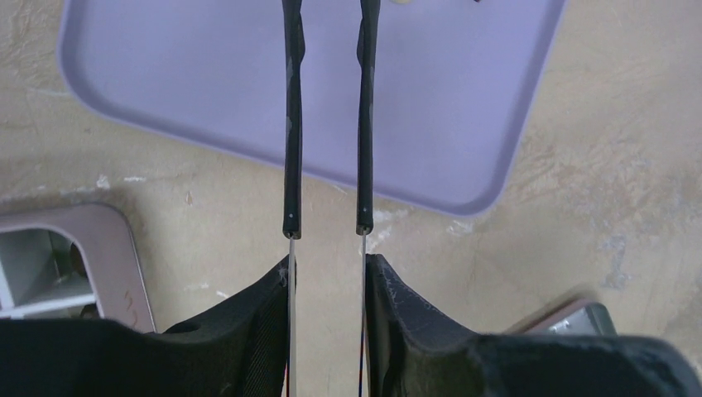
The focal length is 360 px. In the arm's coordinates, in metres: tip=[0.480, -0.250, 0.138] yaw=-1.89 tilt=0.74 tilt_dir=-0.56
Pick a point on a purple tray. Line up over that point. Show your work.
Purple tray: at (171, 64)
Where the gripper would land: (311, 218)
Offset right in the image: about -0.088 m
Offset up in the image: about 0.103 m
Image right, in the arm's axes = (cos(yaw), sin(yaw)) = (cos(-1.89), sin(-1.89)) = (-0.314, -0.949)
Image up, in the arm's axes = (-sin(yaw), cos(yaw)) = (0.949, -0.314)
Move = offset right * image right + offset up * image up = -0.088 * (-0.314, -0.949) + 0.103 * (0.949, -0.314) = (0.125, 0.051) m
New position = tip + move = (0.480, -0.250) + (0.125, 0.051) = (0.605, -0.199) m
Length of the move = sqrt(0.125^2 + 0.051^2) = 0.135 m
Lined up before moving (within 0.02 m)? 0.135 >= 0.02, so no
